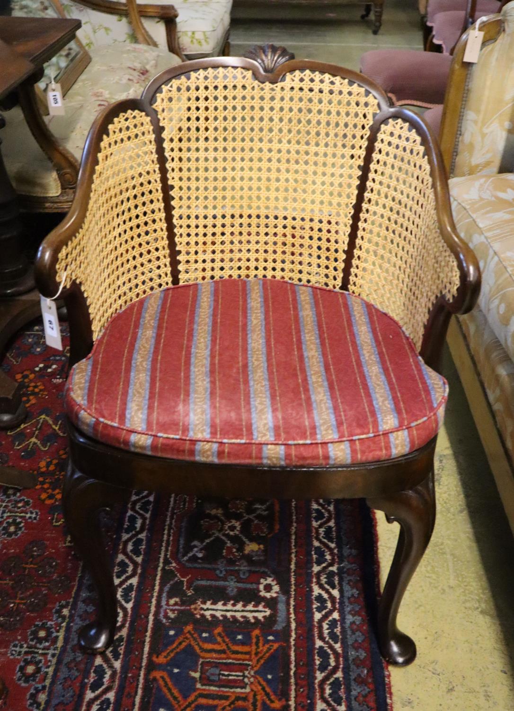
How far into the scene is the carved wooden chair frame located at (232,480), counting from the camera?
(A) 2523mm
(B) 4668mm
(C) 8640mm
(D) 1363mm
(D)

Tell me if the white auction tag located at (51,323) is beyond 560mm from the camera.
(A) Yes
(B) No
(A)

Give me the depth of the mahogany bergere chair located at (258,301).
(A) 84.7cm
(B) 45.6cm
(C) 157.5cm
(C)

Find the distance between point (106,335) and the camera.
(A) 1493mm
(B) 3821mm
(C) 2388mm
(A)

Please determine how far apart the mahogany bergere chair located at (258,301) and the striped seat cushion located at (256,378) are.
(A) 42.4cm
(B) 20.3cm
(B)

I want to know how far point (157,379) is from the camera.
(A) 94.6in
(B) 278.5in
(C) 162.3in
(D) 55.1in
(D)

